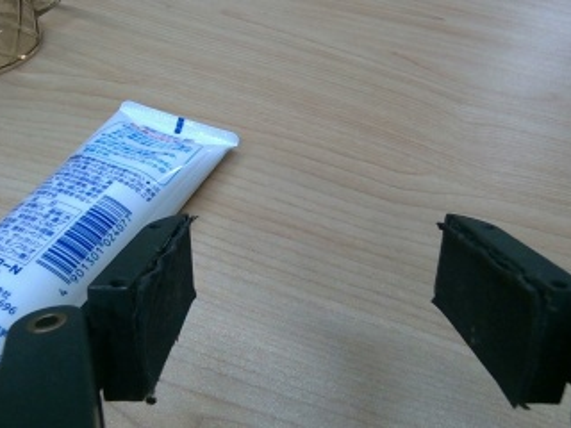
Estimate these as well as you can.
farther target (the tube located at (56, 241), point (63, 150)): Point (63, 150).
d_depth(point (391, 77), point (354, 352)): 9 cm.
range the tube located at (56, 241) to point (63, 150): 8 cm.
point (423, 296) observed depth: 15 cm.
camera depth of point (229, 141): 17 cm.
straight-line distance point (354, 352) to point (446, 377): 3 cm.
